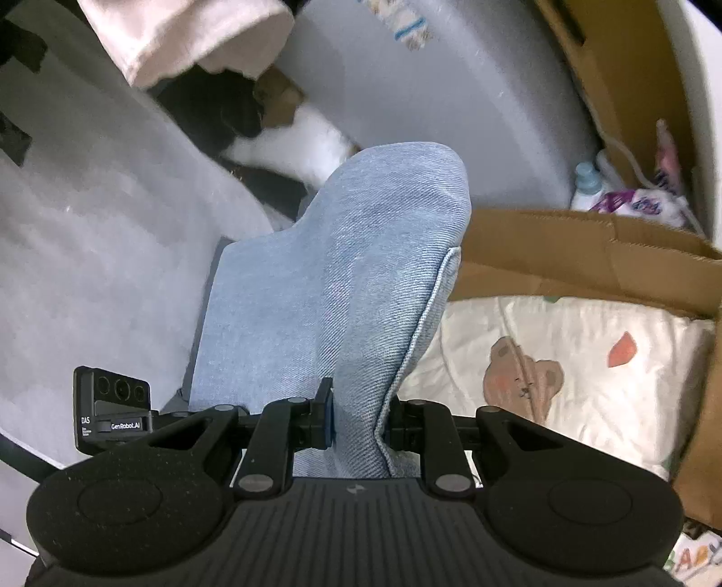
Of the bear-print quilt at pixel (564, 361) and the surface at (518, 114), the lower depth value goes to the surface at (518, 114).
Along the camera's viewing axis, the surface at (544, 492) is 2 inches out.
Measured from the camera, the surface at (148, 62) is 12 inches away.
